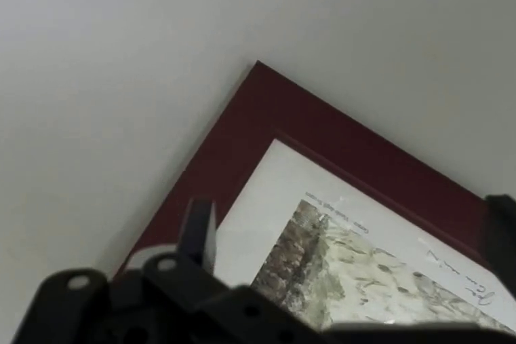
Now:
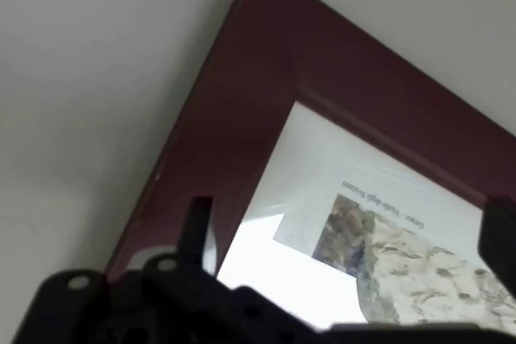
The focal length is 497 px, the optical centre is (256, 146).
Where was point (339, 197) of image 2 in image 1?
[302, 201]
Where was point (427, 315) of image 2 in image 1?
[369, 297]
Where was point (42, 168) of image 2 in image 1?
[131, 163]
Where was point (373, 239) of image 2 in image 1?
[326, 233]
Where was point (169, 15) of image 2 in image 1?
[205, 89]
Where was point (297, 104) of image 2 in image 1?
[275, 141]
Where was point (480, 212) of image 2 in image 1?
[417, 229]
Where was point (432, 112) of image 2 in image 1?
[371, 152]
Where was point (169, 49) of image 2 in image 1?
[204, 107]
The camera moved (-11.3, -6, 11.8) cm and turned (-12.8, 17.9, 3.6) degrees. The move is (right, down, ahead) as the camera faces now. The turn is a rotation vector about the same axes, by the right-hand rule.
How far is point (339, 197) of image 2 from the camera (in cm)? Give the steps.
Match in image 1: (302, 201)
Lens distortion: small
Without the rotation = (302, 201) rotated by (12.8, -17.9, -3.6) degrees = (144, 91)
Disparity in x = 144 - 339 = -195 px
Pixels from centre = 144 - 256 = -112 px
Depth = (focal length · move right - pixels from centre · move ahead) / disparity = (497 · (-11.3) - (-112) · 11.8) / (-195) = (-5616.1 - (-1321.6)) / (-195) = -4294.5 / (-195) = 22.0 cm
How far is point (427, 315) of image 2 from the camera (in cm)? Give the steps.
Match in image 1: (369, 297)
Lens distortion: small
Without the rotation = (369, 297) rotated by (12.8, -17.9, -3.6) degrees = (215, 177)
Disparity in x = 215 - 427 = -212 px
Pixels from centre = 215 - 256 = -41 px
Depth = (focal length · move right - pixels from centre · move ahead) / disparity = (497 · (-11.3) - (-41) · 11.8) / (-212) = (-5616.1 - (-483.8)) / (-212) = -5132.3 / (-212) = 24.2 cm
